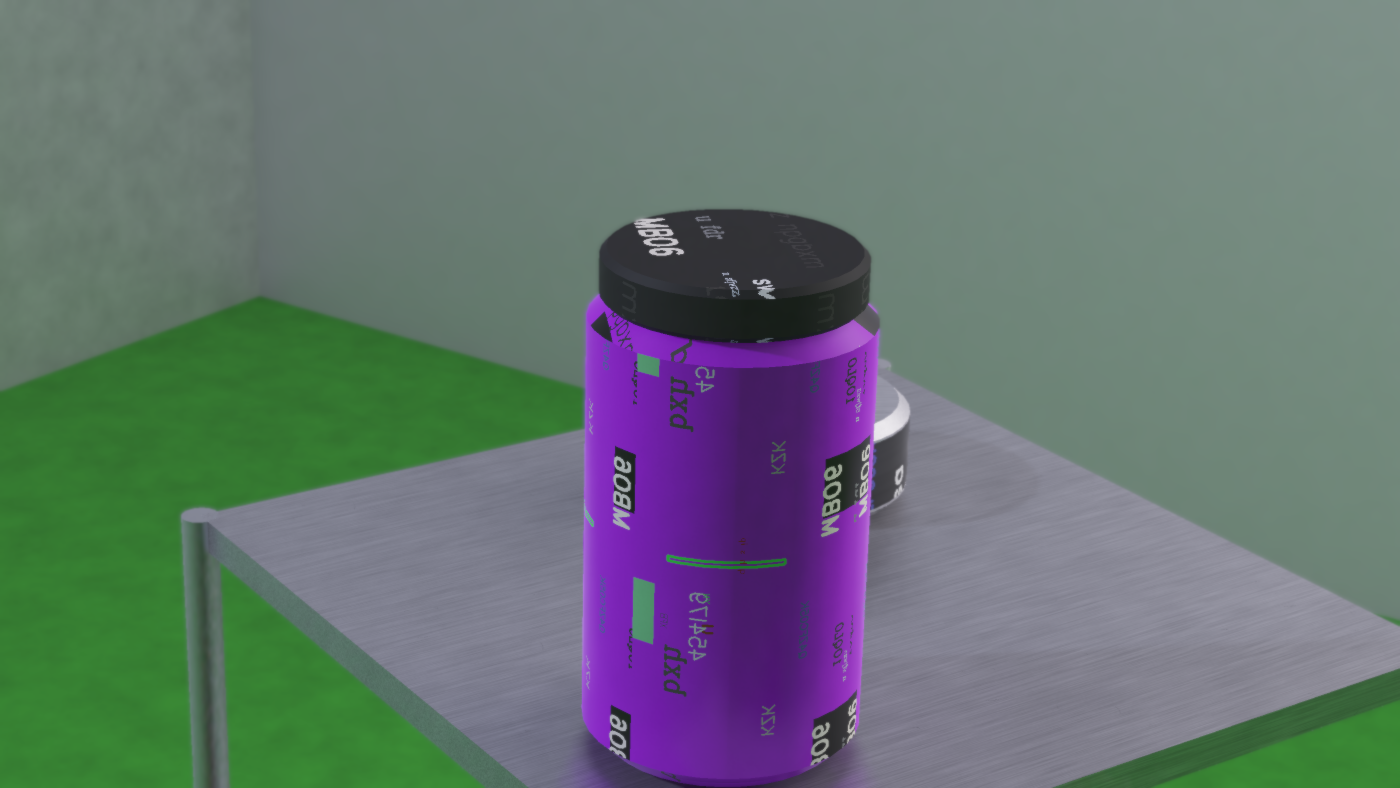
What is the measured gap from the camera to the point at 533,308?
4.416m

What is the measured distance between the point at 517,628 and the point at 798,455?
0.543ft

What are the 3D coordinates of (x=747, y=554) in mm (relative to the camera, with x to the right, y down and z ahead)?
(13, 44, 743)

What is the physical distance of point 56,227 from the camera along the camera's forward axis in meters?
4.341

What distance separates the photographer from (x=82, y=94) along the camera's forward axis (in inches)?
170.14

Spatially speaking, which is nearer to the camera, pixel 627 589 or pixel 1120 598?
pixel 627 589

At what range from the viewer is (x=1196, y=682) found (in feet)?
2.768

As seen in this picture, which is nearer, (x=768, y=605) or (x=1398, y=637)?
(x=768, y=605)

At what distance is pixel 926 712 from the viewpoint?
821 millimetres

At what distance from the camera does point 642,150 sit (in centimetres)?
419.3

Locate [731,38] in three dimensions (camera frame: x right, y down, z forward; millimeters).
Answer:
(47, -526, 4037)

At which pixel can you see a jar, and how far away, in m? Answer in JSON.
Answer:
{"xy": [727, 494], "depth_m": 0.736}

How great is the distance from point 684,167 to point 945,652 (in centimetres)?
332.7

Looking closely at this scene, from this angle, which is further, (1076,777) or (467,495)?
(467,495)

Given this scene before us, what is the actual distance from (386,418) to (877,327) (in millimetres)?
3546

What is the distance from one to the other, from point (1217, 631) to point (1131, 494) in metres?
0.111

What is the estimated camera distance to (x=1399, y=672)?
0.857 m

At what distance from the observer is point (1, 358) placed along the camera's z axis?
4.308 metres
